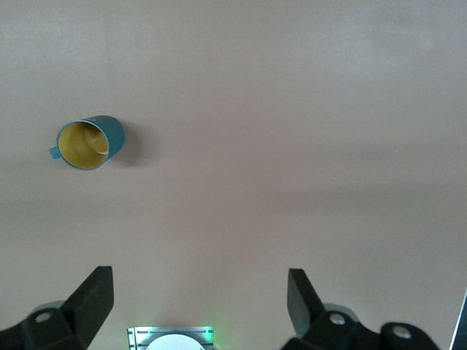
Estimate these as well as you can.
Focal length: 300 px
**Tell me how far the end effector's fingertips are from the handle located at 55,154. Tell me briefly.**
41.9 cm, roughly.

